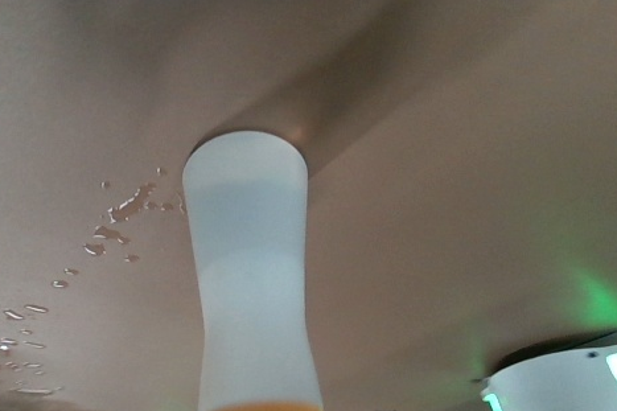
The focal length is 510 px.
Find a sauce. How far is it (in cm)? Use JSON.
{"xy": [249, 298], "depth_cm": 22.8}
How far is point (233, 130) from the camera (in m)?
0.269
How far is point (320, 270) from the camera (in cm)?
39.4
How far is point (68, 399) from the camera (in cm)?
61.7
